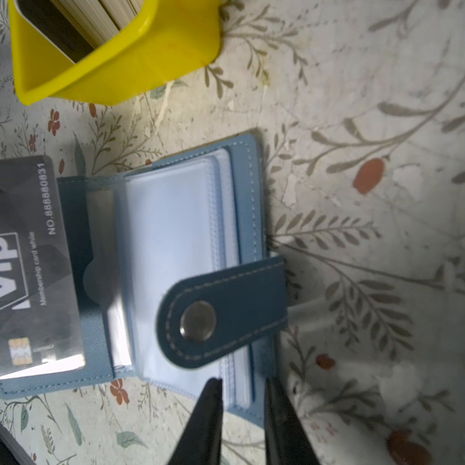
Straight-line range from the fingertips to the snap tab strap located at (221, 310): 3.9 cm.
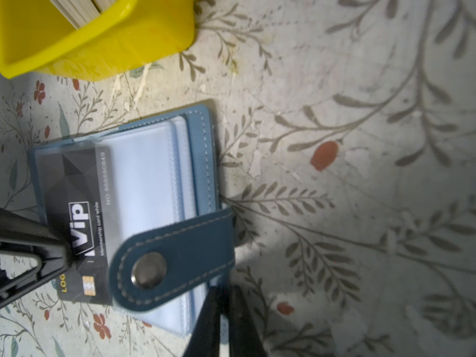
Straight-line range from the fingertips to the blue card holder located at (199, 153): 6.3 cm.
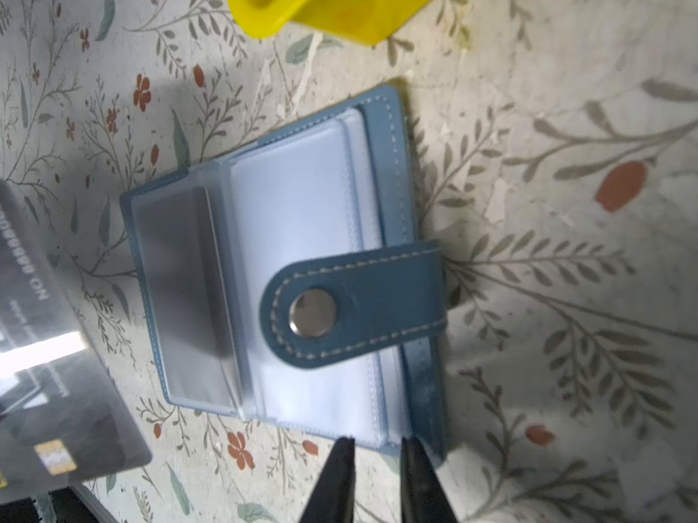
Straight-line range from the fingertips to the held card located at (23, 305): 10.4 cm.
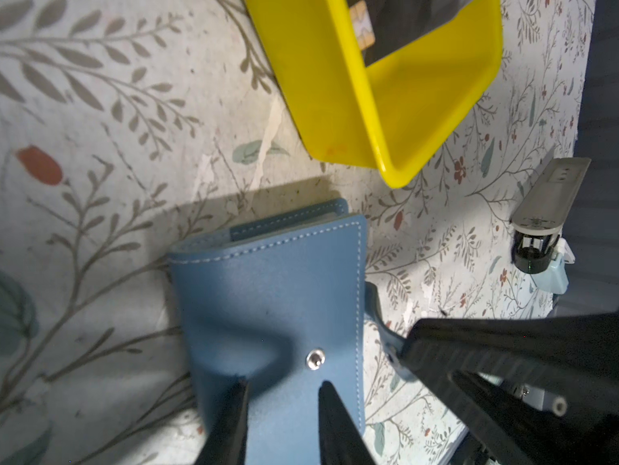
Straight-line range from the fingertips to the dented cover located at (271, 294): 3.6 cm.
